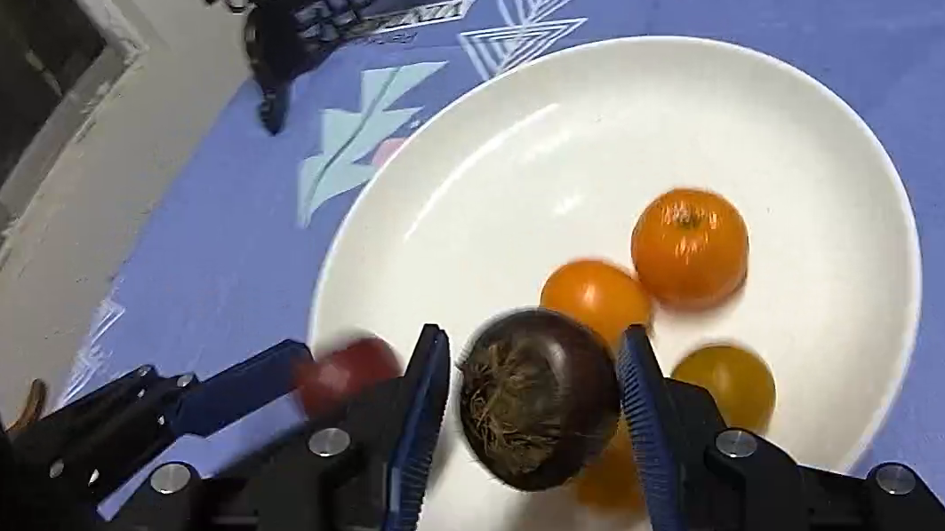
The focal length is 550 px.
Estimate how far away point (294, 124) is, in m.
0.440
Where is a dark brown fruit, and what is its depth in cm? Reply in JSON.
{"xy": [537, 401], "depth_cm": 10.2}
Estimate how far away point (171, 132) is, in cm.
115.6
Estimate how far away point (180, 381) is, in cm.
15.7
